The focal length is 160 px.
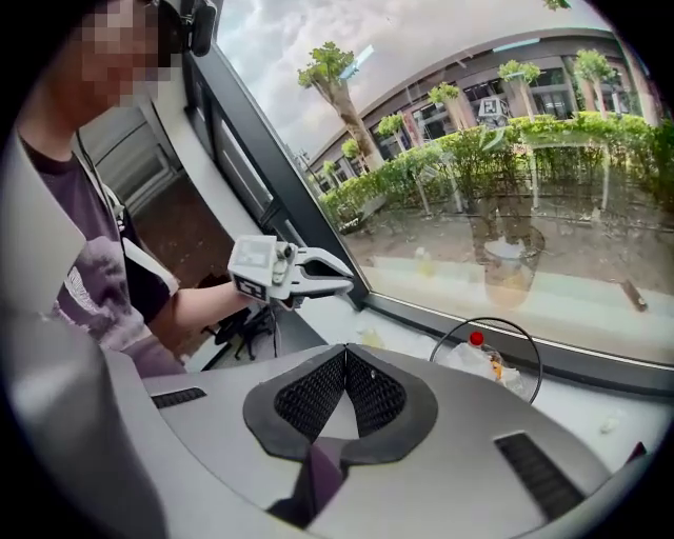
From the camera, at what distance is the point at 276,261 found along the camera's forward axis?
0.778ft

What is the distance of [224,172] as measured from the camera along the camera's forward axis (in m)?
0.944

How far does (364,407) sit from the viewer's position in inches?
3.02

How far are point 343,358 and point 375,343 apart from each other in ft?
1.624

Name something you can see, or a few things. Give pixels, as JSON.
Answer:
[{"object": "bin", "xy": [487, 359]}]

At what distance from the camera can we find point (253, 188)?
0.960 meters

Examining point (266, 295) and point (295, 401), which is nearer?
point (295, 401)

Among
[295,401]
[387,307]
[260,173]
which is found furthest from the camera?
[387,307]

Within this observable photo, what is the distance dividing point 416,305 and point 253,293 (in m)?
0.587

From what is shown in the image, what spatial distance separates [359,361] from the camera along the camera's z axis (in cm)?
8.5

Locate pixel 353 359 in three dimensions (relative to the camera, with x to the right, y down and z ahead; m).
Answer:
(0.007, 0.057, 0.091)

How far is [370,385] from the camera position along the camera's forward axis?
76 mm

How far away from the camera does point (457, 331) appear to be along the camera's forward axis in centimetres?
42.5

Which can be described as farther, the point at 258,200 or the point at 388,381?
the point at 258,200

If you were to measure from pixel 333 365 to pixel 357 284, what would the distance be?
657 millimetres

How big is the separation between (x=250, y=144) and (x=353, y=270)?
62.9cm

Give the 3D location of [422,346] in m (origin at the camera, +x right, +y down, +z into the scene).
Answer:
(0.280, 0.271, 0.482)

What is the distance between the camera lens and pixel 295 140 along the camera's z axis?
1.501 ft
